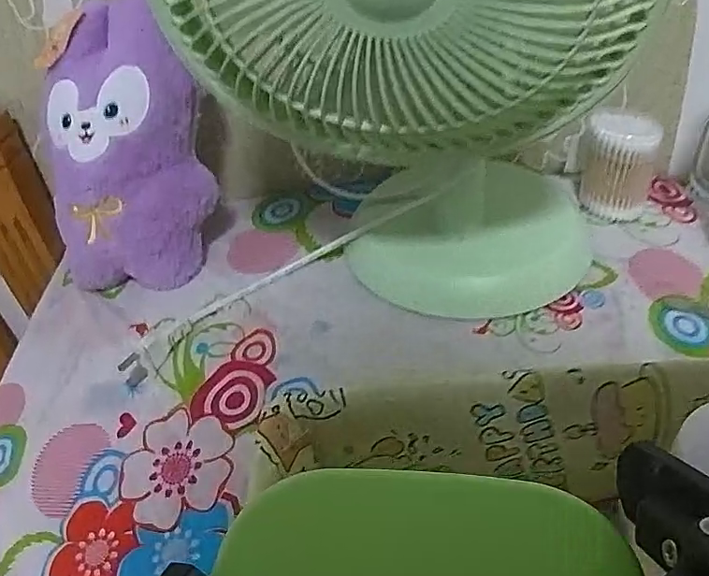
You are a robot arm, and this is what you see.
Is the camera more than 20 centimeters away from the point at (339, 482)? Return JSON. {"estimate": false}
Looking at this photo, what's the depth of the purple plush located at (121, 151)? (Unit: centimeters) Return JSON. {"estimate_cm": 36.1}
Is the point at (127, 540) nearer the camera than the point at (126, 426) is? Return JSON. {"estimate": true}
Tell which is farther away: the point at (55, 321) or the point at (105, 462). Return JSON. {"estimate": "point at (55, 321)"}
